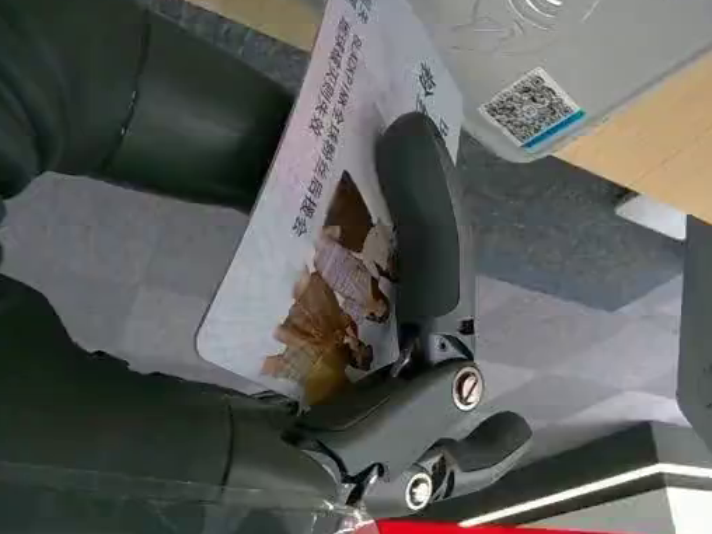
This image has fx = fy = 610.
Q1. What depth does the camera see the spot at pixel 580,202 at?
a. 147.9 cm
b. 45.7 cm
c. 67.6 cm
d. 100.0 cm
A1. a

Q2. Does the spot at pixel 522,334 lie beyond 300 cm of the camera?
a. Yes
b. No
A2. b

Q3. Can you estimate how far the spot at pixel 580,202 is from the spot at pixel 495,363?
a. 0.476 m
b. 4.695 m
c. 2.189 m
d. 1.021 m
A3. d

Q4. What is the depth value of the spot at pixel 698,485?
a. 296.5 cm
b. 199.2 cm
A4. a

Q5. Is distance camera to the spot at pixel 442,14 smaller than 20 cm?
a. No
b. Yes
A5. b

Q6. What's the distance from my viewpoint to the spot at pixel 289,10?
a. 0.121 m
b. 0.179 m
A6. b

